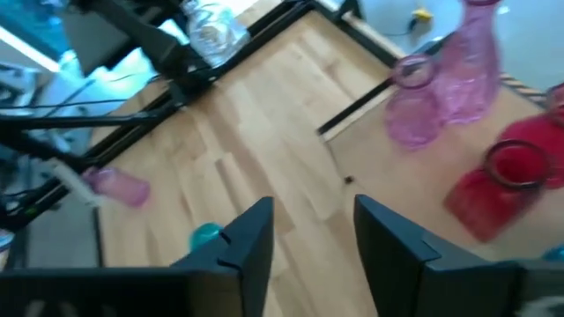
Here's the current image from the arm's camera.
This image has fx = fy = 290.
Suppose the image were accidentally flipped horizontally. Would the red vase located at 525,171 then show up to the right or left of the round ribbed pink vase located at 414,122?
Answer:
Left
Should I advise someone starting from the round ribbed pink vase located at 414,122 to search to the left in the image for the red vase located at 525,171?
Answer:
No
If the lens is focused on the round ribbed pink vase located at 414,122, should I tell the photographer to turn the focus farther or nearer to sharpen the red vase located at 525,171?
Answer:
Nearer
